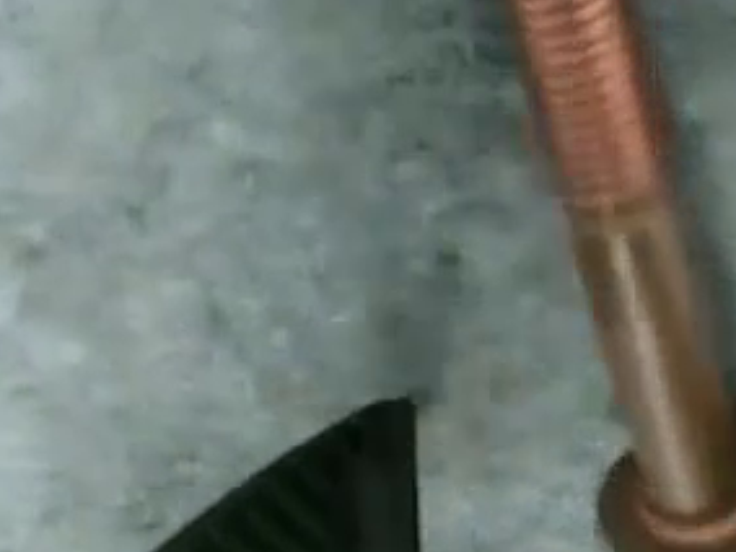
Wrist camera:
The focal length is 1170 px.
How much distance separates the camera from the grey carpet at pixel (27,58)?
The depth is 10.6 centimeters.
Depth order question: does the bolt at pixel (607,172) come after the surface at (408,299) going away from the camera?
no
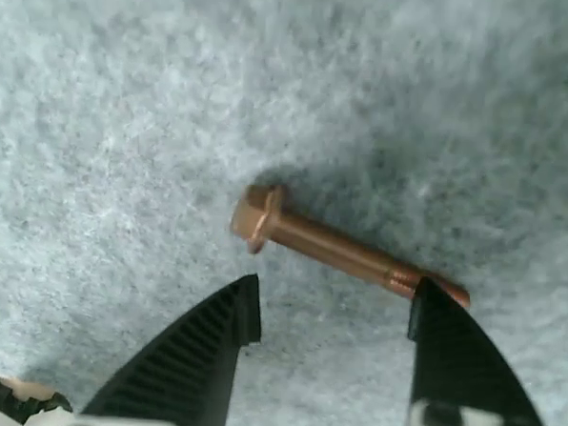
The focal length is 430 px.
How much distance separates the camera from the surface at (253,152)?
The depth is 11.7 centimeters.
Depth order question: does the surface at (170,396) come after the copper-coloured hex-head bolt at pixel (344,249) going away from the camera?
no
